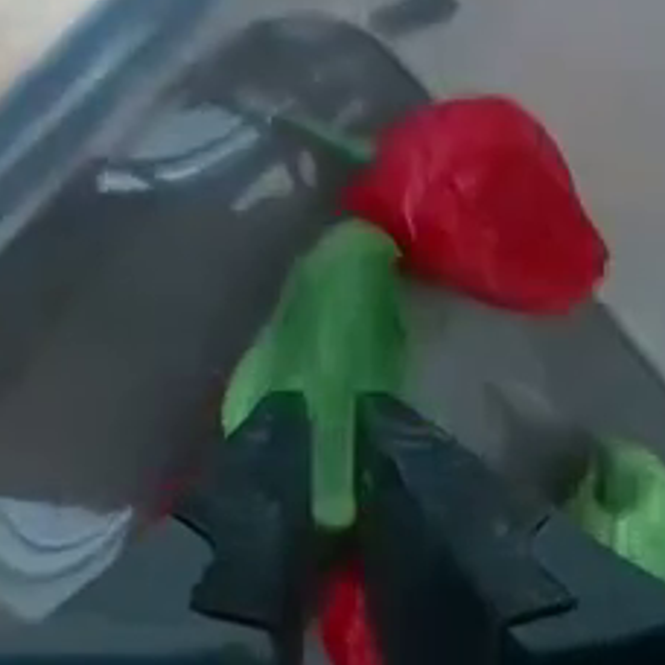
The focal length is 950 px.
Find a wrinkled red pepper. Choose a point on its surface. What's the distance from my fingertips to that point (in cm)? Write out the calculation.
Where the fingertips would meet: at (341, 441), depth ≈ 11.0 cm
Wrinkled red pepper: at (465, 191), depth ≈ 13.0 cm
Ahead = object depth - fingertip depth = 13.0 - 11.0 = 2.0 cm
Right of the fingertips ≈ 1.9 cm
Down from the fingertips ≈ -3.1 cm
Total distance = √(ahead² + right² + down²) = √(2.0² + 1.9² + (-3.1)²) = 4.1 cm
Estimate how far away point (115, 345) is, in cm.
14.4
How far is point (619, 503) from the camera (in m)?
0.14
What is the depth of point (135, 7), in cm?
13.9
